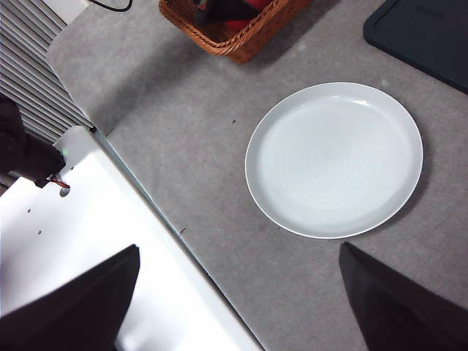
- the black tray at (423, 32) left/right of gripper: Right.
- remaining stroke from the jaw tips to the black tray at (423, 32): 31.5 centimeters.
- the plate at (333, 156) fingertip range: 27.1 centimeters.
- Image-frame vertical shift to point the gripper at the black tray at (423, 32): Up.
